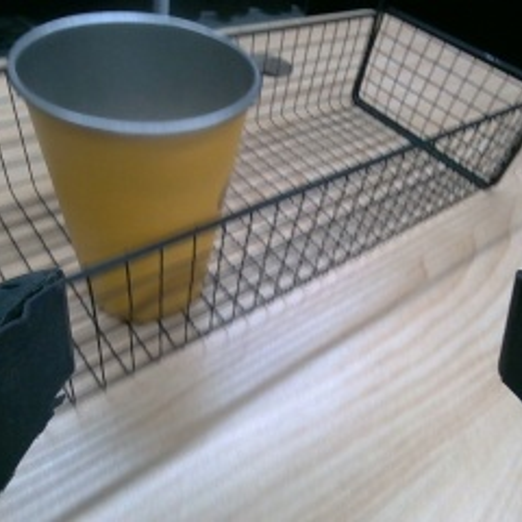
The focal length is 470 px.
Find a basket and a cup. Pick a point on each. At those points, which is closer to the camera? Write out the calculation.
Basket: at (392, 118), depth ≈ 40.3 cm
Cup: at (135, 83), depth ≈ 20.7 cm
Depths: 20.7 < 40.3
Closer to the camera: cup
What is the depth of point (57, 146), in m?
0.149
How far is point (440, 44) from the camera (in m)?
0.565
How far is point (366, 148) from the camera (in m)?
0.364
